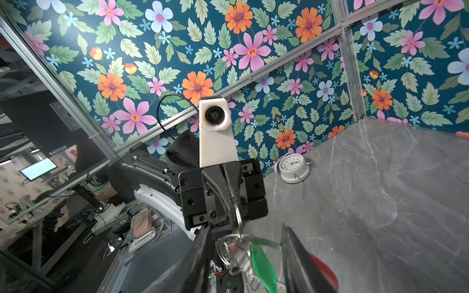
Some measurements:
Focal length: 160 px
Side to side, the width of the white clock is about 11 cm.
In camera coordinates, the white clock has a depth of 63 cm.
